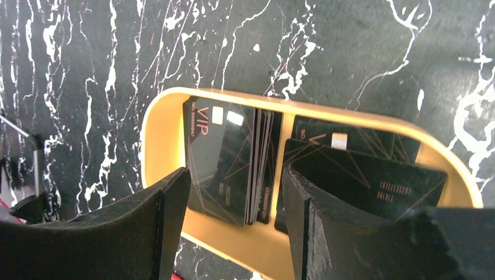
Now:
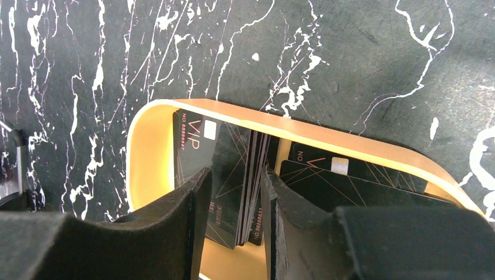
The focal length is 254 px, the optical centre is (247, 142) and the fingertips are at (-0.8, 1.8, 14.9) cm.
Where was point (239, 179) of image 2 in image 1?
[245, 159]
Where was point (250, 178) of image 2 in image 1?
[256, 157]
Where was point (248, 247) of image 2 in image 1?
[257, 225]
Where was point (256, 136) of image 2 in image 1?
[260, 115]
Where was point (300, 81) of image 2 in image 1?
[298, 67]
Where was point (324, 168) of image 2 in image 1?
[325, 144]
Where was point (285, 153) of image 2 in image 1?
[288, 132]
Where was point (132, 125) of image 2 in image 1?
[145, 116]
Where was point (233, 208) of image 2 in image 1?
[241, 188]
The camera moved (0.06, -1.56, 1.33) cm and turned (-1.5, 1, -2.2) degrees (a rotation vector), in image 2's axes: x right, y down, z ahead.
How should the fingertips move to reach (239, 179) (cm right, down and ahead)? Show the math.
Same point in image 1: (245, 159)
Lens distortion: small
With the camera's turn undone = (245, 159) rotated by (1.5, -1, 2.2) degrees = (240, 152)
Parallax in y = 152 - 179 = -27 px
Pixels from centre = 152 - 142 = 10 px
Depth = (focal length × move down - pixels from centre × move ahead) / parallax = (254 × (-1.56) - 10 × 1.33) / (-27) = (-396.24 - 13.3) / (-27) = -409.54 / (-27) = 15.2 cm
Right of the camera = (x - centre x) × depth / focal length = (239 - 247) × 15.2 / 254 = -0.5 cm
Down from the camera = (y - centre y) × depth / focal length = (179 - 142) × 15.2 / 254 = 2.2 cm
From the fingertips = (right, down, depth) - fingertips = (-0.5, 2.2, 15.2) - (-0.8, 1.8, 14.9) = (0.3, 0.4, 0.3) cm
Between the fingers? yes
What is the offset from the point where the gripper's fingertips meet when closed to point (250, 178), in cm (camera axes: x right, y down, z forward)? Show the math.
Same point in image 1: (256, 157)
Lens distortion: small
With the camera's turn undone = (256, 157) rotated by (1.5, -1, 2.2) degrees = (251, 151)
Parallax in y = 151 - 178 = -27 px
Pixels from centre = 151 - 142 = 9 px
Depth = (focal length × move down - pixels from centre × move ahead) / parallax = (254 × (-1.56) - 9 × 1.33) / (-27) = (-396.24 - 11.97) / (-27) = -408.21 / (-27) = 15.1 cm
Right of the camera = (x - centre x) × depth / focal length = (250 - 247) × 15.1 / 254 = 0.2 cm
Down from the camera = (y - centre y) × depth / focal length = (178 - 142) × 15.1 / 254 = 2.1 cm
From the fingertips = (right, down, depth) - fingertips = (0.2, 2.1, 15.1) - (-0.8, 1.8, 14.9) = (1.0, 0.3, 0.2) cm
Between the fingers? yes
